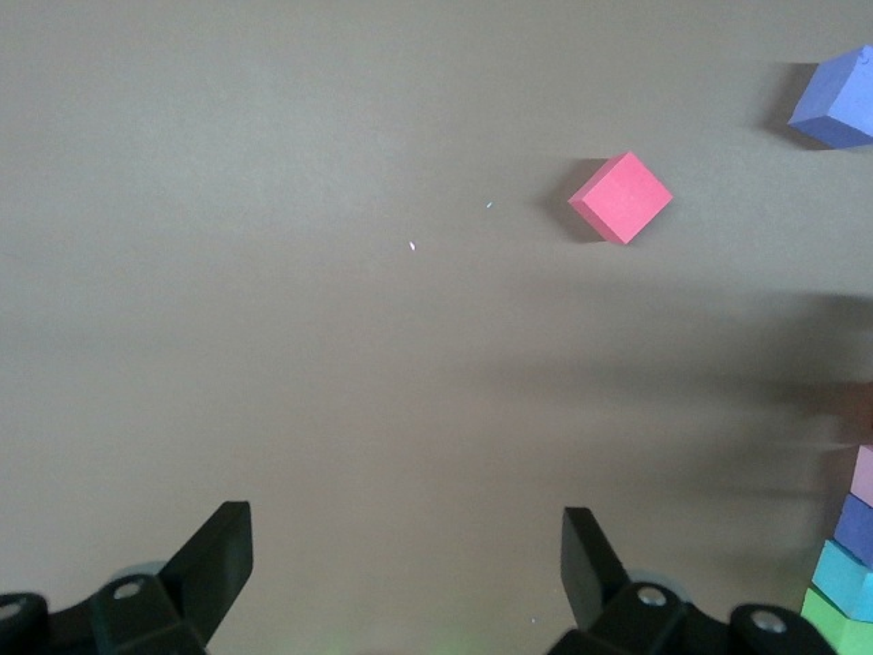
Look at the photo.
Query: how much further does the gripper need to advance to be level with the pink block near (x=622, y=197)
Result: 337 millimeters
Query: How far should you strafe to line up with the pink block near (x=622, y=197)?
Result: 177 millimeters to the right
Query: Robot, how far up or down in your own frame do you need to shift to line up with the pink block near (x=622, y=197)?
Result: 159 millimeters up
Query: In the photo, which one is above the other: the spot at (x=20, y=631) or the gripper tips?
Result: the gripper tips
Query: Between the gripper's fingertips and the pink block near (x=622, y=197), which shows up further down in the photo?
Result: the gripper's fingertips
